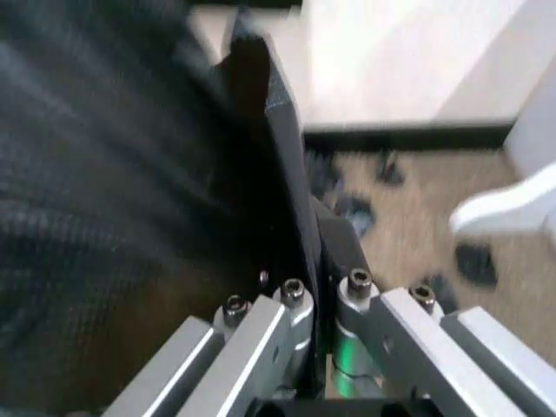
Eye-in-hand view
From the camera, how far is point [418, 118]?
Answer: 0.491 m
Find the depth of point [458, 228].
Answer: 0.459 m
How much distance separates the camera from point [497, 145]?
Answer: 0.529 m
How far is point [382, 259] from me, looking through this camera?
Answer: 0.446 m
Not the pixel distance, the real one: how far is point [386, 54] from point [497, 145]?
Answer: 0.292 m
